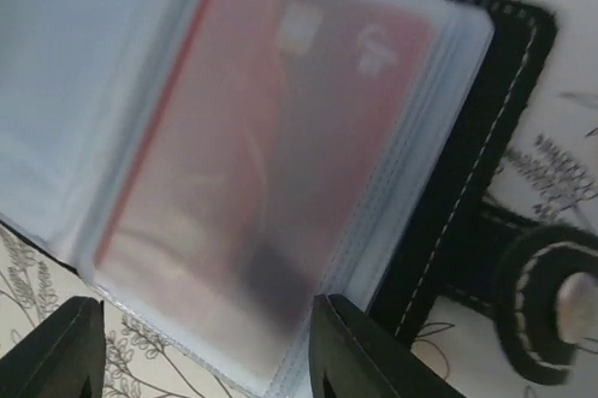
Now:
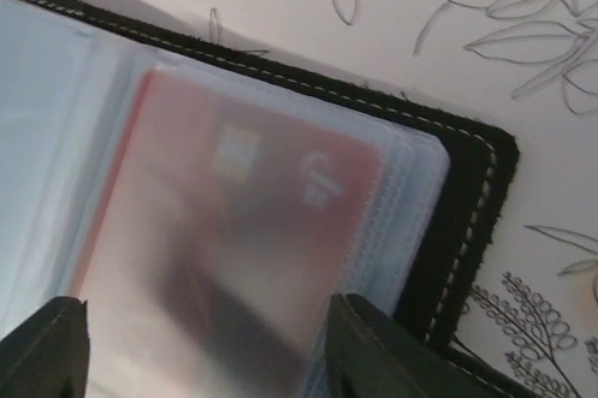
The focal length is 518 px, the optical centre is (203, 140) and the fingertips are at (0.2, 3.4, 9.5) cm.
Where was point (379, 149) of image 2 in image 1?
[433, 21]
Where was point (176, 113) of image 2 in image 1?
out of view
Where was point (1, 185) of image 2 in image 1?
[73, 68]
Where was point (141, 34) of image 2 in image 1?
out of view
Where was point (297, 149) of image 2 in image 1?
[357, 23]
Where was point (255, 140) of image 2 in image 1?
[318, 16]
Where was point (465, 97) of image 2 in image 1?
out of view
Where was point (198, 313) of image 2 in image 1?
[256, 170]
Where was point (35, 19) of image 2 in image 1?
out of view
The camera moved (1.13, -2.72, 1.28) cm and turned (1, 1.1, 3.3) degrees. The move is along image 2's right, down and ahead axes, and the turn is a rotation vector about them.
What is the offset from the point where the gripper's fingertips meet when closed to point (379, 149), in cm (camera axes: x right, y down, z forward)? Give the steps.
In image 1: (433, 21)
Lens distortion: small
With the camera's turn undone = (433, 21) rotated by (-1, -1.1, -3.3) degrees = (413, 19)
Parallax in y = 19 − 149 = -130 px
Pixels from centre = 19 − 140 = -121 px
Depth = (focal length × move down − pixels from centre × move ahead) / parallax = (518 × (-2.72) − (-121) × 1.28) / (-130) = (-1408.96 − (-154.88)) / (-130) = -1254.08 / (-130) = 9.6 cm
Right of the camera = (x − centre x) × depth / focal length = (379 − 203) × 9.6 / 518 = 3.3 cm
Down from the camera = (y − centre y) × depth / focal length = (149 − 140) × 9.6 / 518 = 0.2 cm
From the fingertips = (right, down, depth) − fingertips = (3.3, 0.2, 9.6) − (0.2, 3.4, 9.5) = (3.1, -3.2, 0.1) cm
If I closed now, would that point be between the fingertips? no
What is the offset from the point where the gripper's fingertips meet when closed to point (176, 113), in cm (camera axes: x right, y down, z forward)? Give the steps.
In image 1: out of view, so can't triangulate
Estimated depth ≈ 11.3 cm
Right of the camera = (x − centre x) × depth / focal length = (176 − 203) × 11.3 / 518 = -0.6 cm
Down from the camera = (y − centre y) × depth / focal length = (113 − 140) × 11.3 / 518 = -0.6 cm
From the fingertips = (right, down, depth) − fingertips = (-0.6, -0.6, 11.3) − (0.2, 3.4, 9.5) = (-0.8, -4.0, 1.8) cm
If I closed now, would that point be between the fingertips? no
